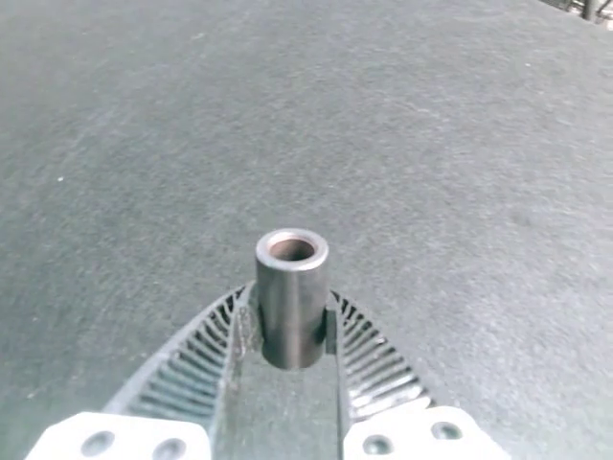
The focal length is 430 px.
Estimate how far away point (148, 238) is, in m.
0.21
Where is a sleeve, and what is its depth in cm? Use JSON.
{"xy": [292, 278], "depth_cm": 11.3}
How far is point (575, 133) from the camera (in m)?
0.26
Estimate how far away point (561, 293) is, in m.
0.20
